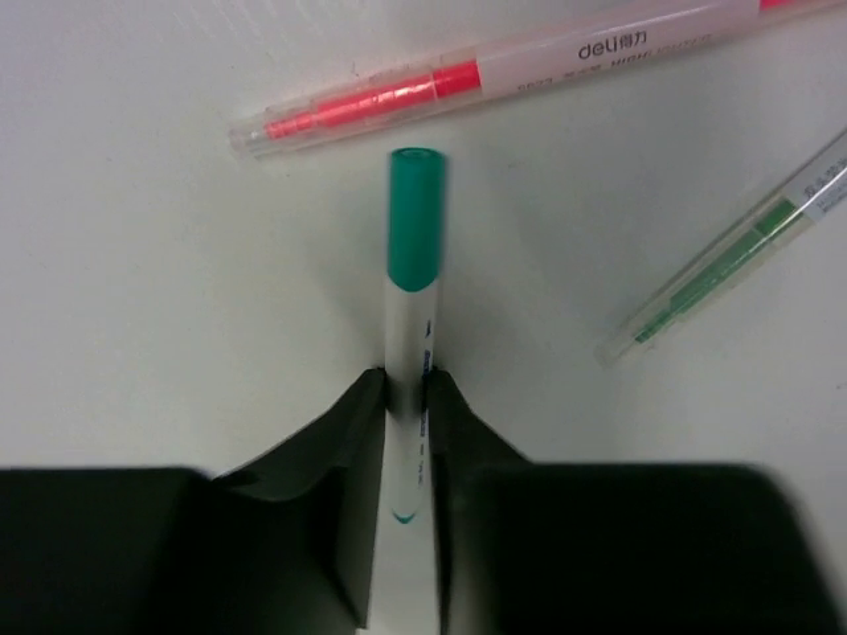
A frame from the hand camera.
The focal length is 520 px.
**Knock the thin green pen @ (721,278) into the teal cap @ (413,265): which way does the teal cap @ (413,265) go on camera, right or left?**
left

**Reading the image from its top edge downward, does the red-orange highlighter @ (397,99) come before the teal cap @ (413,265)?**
yes

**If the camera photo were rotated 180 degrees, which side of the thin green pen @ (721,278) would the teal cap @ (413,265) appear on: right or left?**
right

